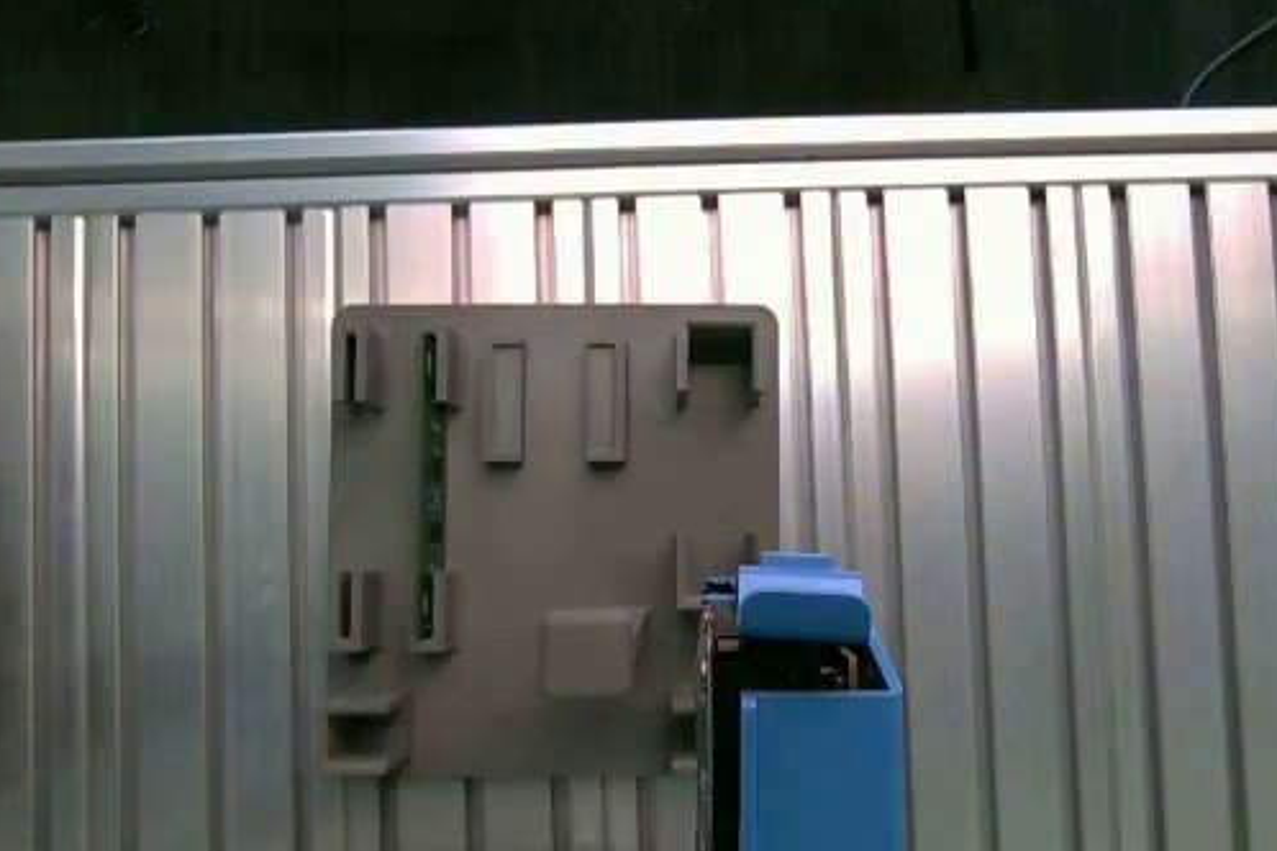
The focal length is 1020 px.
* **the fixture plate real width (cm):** 20
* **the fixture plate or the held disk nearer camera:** held disk
